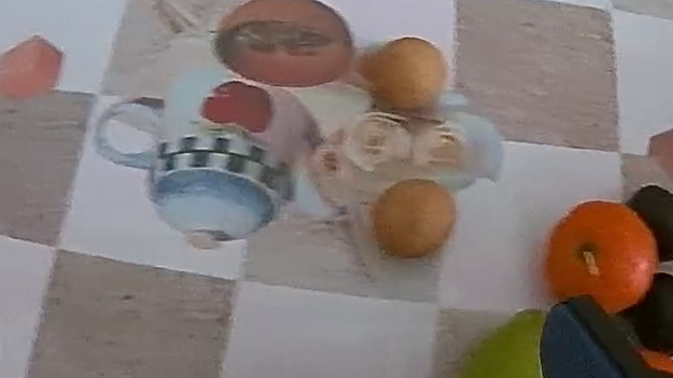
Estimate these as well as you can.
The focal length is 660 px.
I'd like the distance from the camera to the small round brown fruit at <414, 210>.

19.6 cm from the camera.

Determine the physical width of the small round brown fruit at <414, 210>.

2.6 cm or so.

